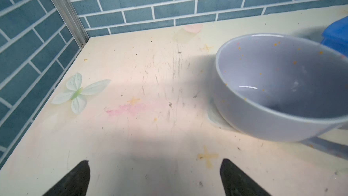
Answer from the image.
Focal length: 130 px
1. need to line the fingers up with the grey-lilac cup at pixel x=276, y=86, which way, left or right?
Right!
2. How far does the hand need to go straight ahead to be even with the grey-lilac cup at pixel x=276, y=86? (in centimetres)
Around 9.5 cm to go.
